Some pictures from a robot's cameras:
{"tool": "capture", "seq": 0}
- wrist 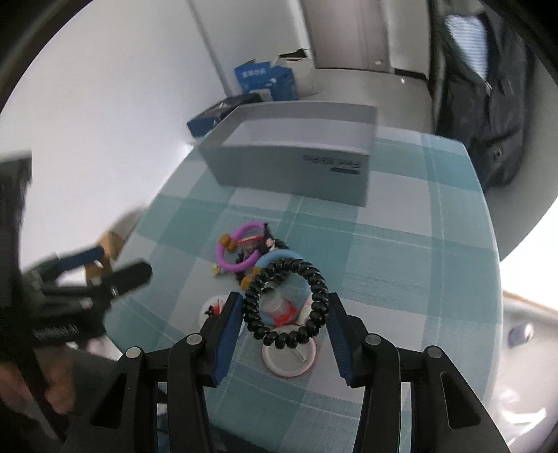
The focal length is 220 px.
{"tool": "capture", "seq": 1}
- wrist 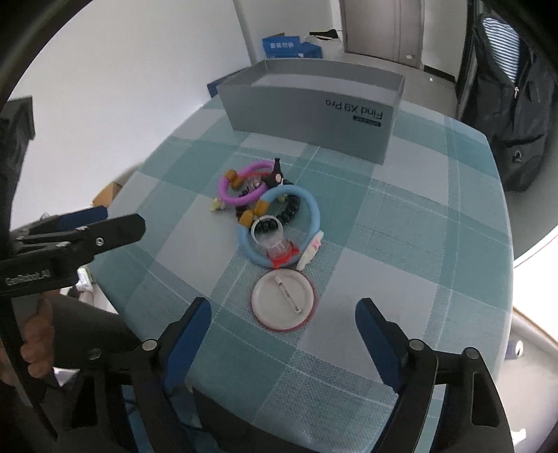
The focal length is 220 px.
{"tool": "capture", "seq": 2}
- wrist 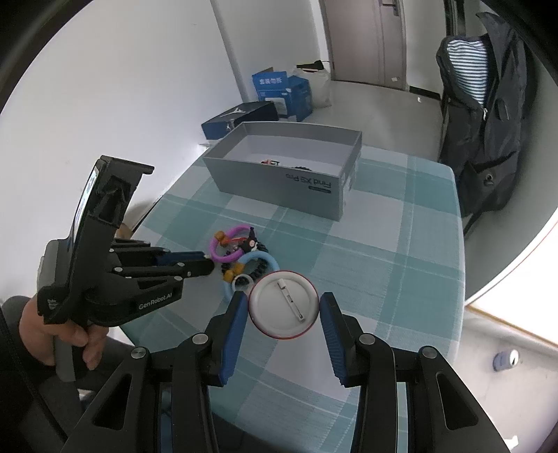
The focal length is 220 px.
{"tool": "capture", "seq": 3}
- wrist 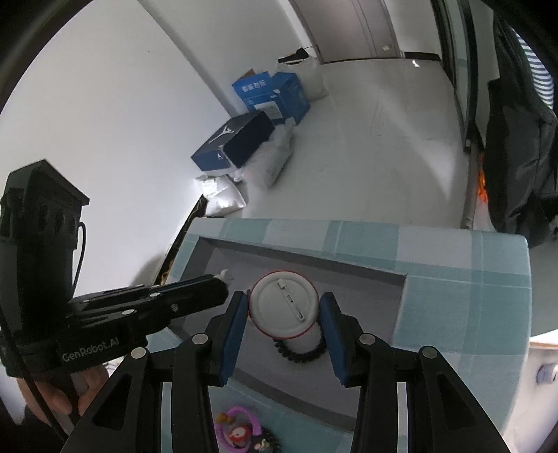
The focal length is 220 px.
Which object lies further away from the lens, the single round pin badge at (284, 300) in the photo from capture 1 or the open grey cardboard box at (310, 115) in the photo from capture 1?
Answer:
The open grey cardboard box
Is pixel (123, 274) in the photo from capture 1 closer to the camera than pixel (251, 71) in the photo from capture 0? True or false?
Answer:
True
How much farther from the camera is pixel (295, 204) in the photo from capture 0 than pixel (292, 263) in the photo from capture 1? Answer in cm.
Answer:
7.4 centimeters
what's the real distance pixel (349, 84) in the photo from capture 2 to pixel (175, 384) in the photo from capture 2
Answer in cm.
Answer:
250.3 centimeters
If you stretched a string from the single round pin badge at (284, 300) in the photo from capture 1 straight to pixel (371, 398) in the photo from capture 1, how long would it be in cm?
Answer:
8.6 centimeters
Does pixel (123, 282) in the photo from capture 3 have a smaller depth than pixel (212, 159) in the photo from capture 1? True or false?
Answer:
False
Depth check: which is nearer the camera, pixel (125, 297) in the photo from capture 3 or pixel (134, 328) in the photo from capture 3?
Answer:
Pixel (134, 328) in the photo from capture 3
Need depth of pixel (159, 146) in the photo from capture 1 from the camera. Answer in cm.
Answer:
25.4 centimeters
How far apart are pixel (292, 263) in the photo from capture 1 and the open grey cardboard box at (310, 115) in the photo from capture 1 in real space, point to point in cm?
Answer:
12.9 centimeters
